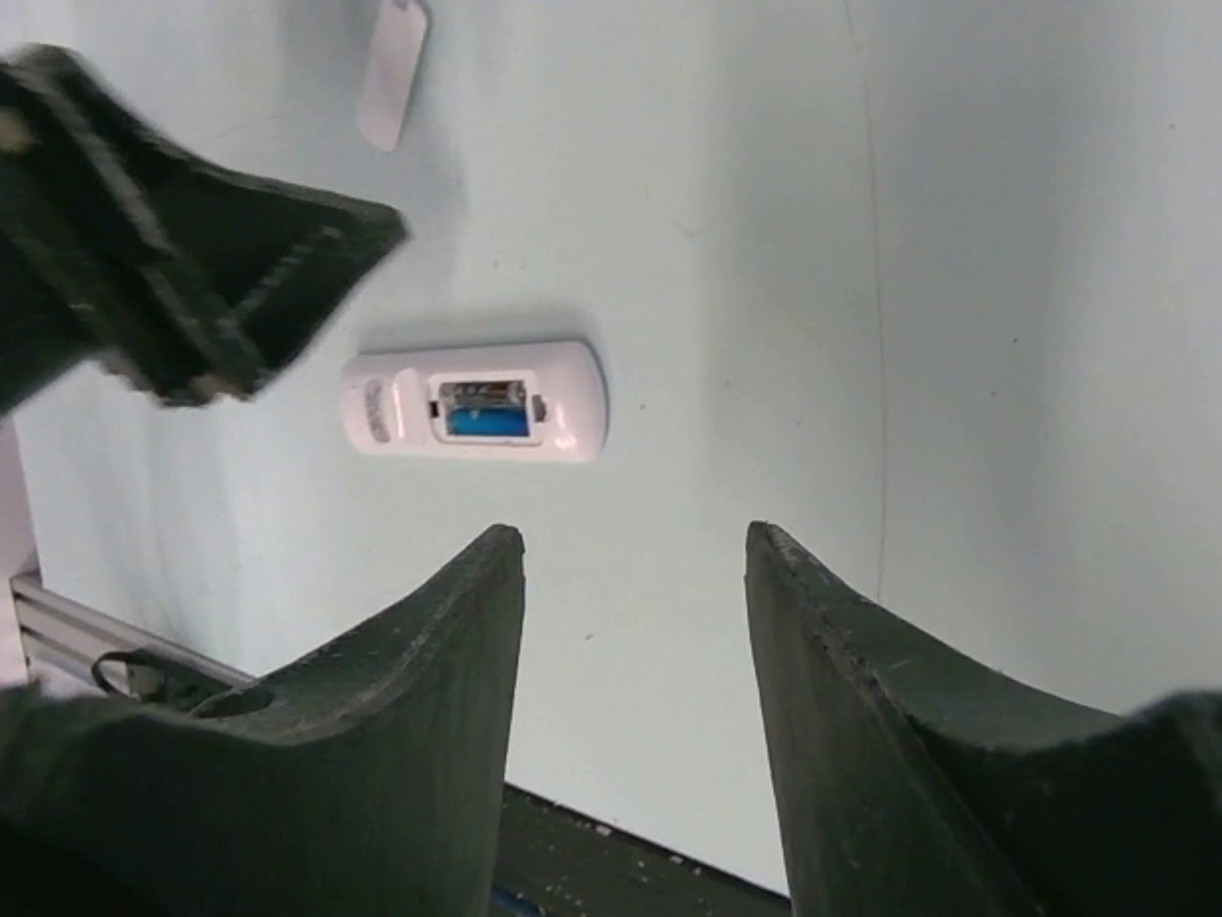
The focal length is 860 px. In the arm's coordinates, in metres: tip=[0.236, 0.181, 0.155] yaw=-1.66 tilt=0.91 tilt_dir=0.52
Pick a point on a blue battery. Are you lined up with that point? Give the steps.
Blue battery: at (473, 423)
Going straight down, the gripper lands at: (908, 434)
Offset right in the image ≈ -0.162 m
Offset up in the image ≈ -0.009 m
Image right, in the arm's axes = (cos(yaw), sin(yaw)) = (cos(-1.66), sin(-1.66)) = (-0.089, -0.996)
Image up, in the arm's axes = (-sin(yaw), cos(yaw)) = (0.996, -0.089)
Move = offset right × image right + offset up × image up = -0.162 × (-0.089, -0.996) + (-0.009) × (0.996, -0.089) = (0.005, 0.162) m
Goal = tip + move = (0.236, 0.181) + (0.005, 0.162) = (0.241, 0.343) m
Length of the move = √(0.005² + 0.162²) = 0.162 m
Lined up (within 0.02 m)? 0.162 ≥ 0.02, so no
